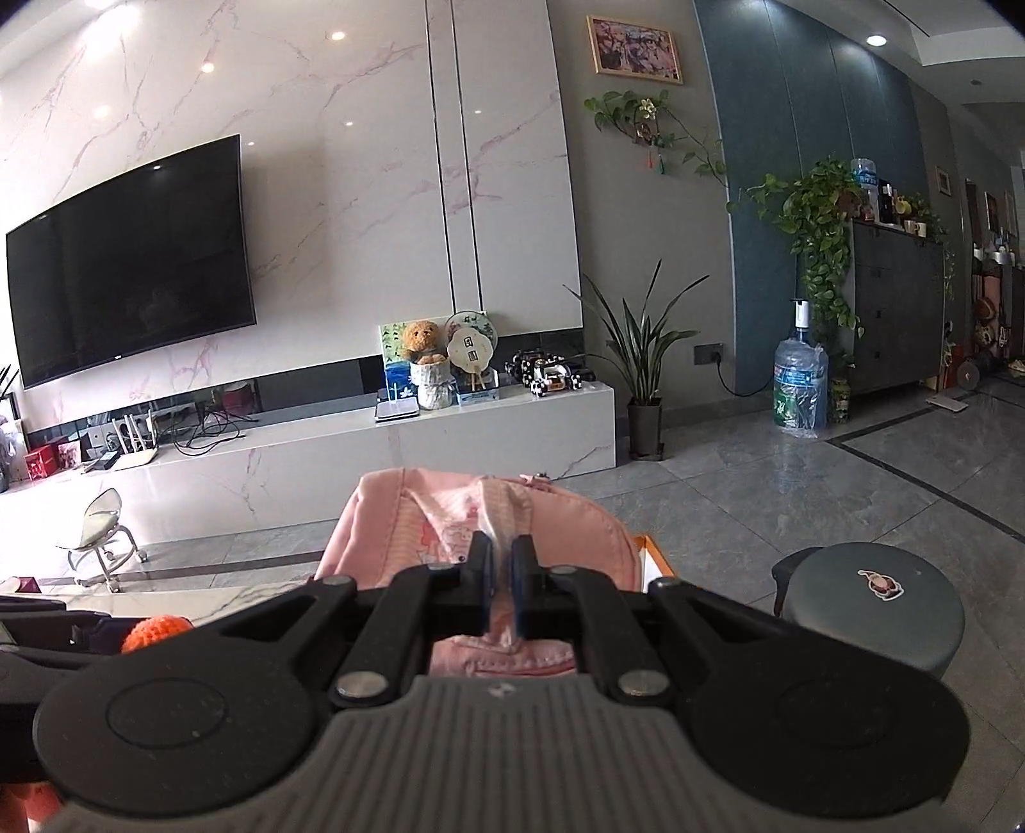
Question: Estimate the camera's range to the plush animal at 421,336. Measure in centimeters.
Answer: The depth is 160.1 centimeters.

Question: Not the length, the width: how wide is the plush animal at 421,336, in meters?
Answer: About 0.133 meters, judging by the image.

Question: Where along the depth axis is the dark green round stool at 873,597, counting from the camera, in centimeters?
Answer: 38.8 centimeters.

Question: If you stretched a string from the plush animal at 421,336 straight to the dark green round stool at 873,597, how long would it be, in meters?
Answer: I get 1.482 meters.

